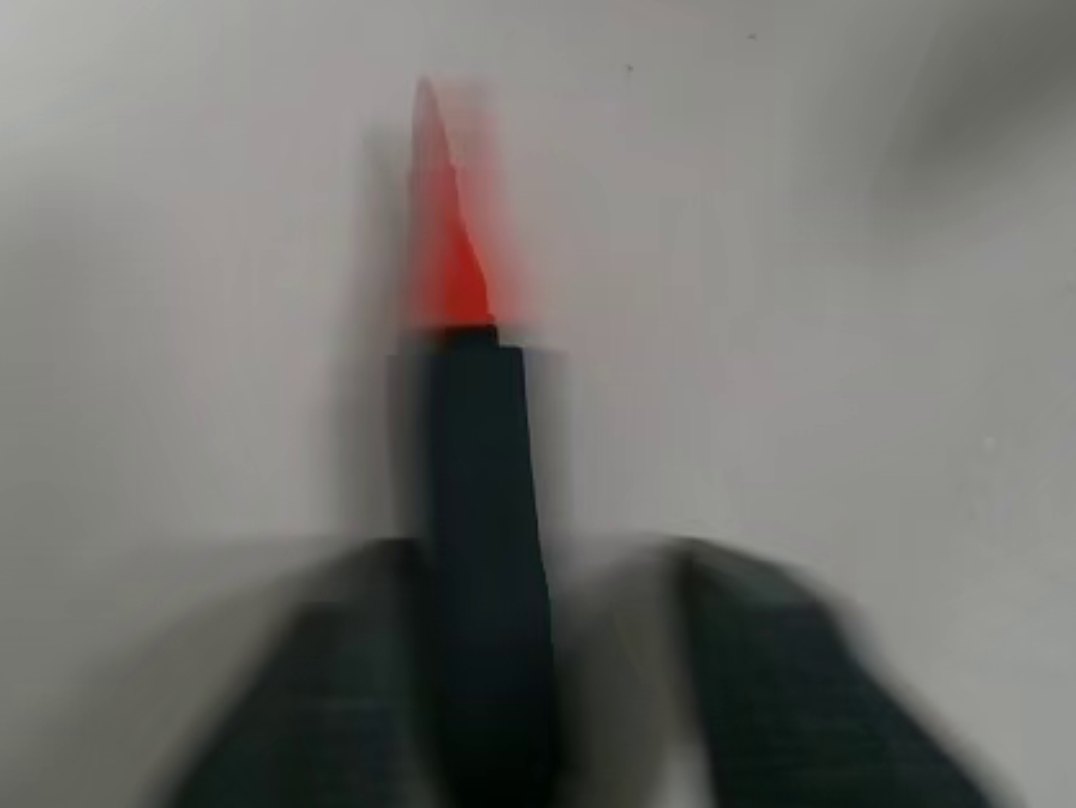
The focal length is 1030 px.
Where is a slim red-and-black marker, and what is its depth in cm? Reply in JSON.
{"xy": [482, 606], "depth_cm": 9.1}
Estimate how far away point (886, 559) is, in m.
0.106
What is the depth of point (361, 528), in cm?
9.6
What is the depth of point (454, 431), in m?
0.094
